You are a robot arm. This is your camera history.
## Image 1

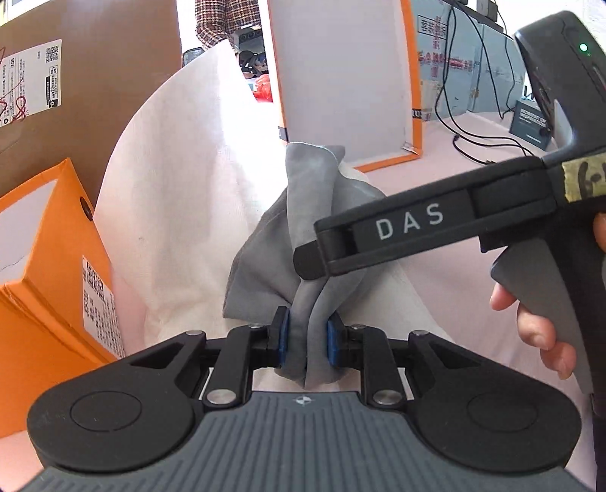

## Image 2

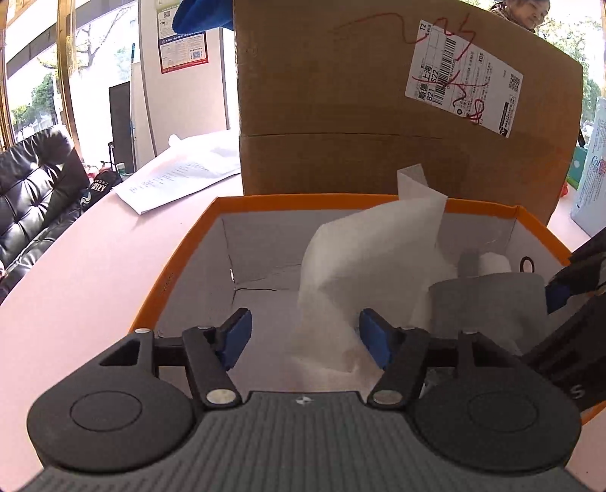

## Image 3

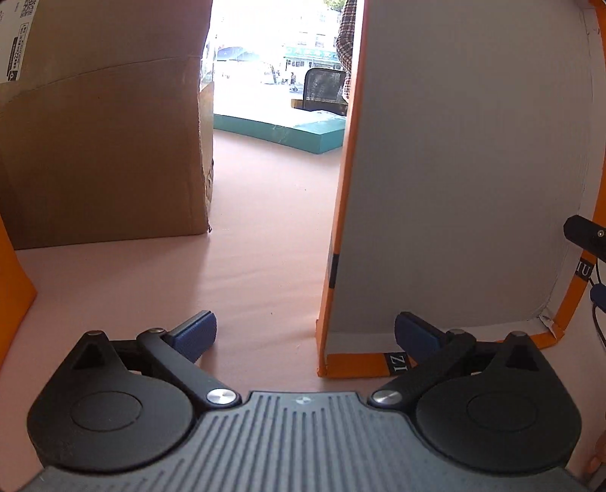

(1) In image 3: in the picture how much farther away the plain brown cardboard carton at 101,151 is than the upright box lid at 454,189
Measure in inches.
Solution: around 1.5 in
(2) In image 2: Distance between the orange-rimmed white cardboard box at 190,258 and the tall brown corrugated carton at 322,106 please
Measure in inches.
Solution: around 6.2 in
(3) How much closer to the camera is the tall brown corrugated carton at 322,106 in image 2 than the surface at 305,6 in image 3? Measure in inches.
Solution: 88.4 in
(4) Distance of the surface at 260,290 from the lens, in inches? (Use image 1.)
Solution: around 5.5 in
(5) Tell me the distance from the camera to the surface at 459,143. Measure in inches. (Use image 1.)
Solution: around 17.9 in
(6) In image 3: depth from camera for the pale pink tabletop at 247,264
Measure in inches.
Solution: around 8.2 in
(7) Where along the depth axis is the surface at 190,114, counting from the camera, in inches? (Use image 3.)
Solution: around 6.2 in
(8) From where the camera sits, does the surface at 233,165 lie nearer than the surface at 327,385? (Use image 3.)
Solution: no
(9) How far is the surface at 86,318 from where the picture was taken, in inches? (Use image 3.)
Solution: around 5.6 in
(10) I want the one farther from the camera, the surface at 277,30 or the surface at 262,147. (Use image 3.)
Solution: the surface at 277,30
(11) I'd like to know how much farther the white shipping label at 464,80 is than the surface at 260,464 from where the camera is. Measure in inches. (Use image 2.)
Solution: around 6.3 in
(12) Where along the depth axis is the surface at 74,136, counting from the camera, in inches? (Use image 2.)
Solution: around 66.3 in
